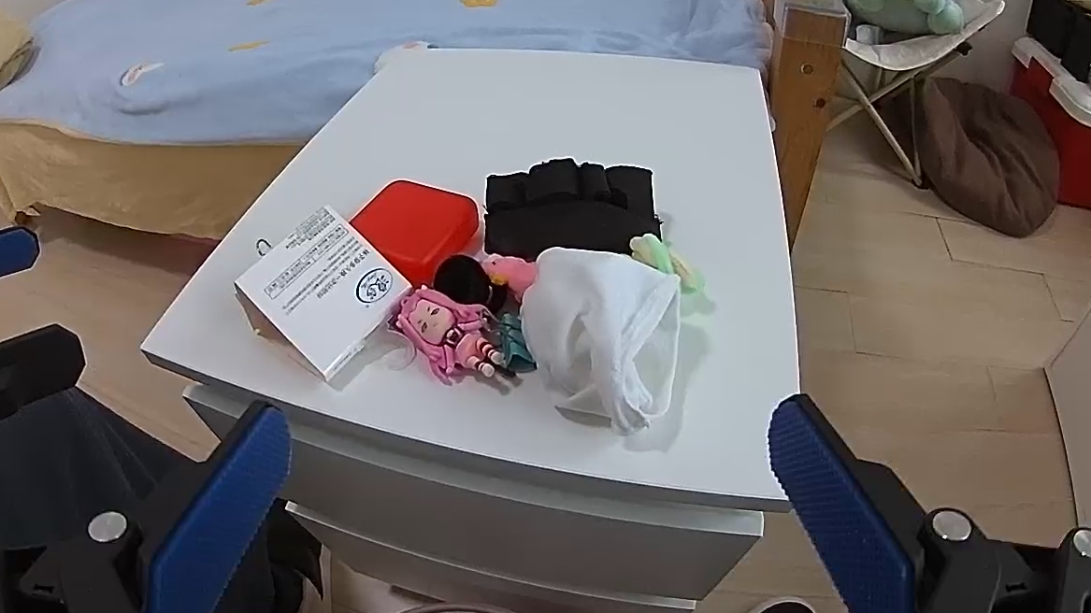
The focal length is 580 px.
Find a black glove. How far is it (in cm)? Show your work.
Position in the image: (567, 205)
Endpoints: (486, 213), (654, 202)
Apparent size = √((654 - 486)² + (213 - 202)²) = 168 px
True size ≈ 8.9 cm
Depth = focal length · true size / apparent size = 580 · 8.9 / 168 = 30.7 cm
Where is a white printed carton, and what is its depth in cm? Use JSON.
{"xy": [315, 289], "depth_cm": 26.0}
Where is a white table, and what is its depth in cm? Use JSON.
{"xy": [581, 106], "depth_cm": 43.1}
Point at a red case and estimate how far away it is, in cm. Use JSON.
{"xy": [418, 219], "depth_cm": 31.3}
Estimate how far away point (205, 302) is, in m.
0.303
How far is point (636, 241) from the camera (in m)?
0.271
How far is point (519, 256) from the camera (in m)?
0.295
